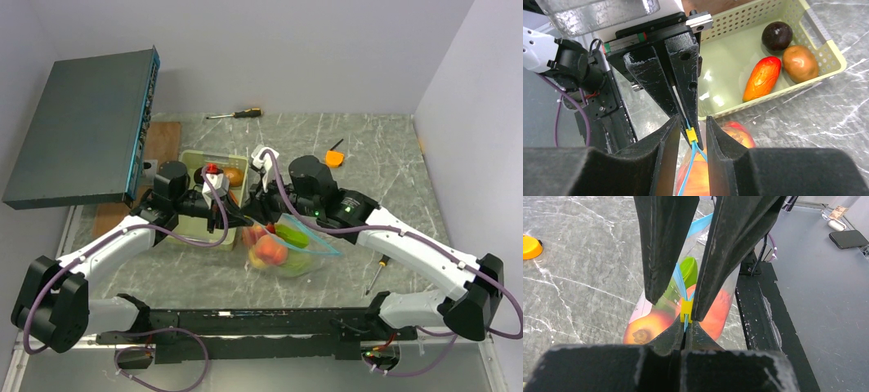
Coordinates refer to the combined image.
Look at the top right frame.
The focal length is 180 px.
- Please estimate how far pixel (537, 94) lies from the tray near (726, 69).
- 20.8 inches
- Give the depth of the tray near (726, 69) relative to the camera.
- 17.0 inches
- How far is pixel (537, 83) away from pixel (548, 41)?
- 10.9 inches
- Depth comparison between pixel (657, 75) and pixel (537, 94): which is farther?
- Pixel (537, 94)
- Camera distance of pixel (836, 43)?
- 16.2 inches
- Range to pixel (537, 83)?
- 19.8 inches
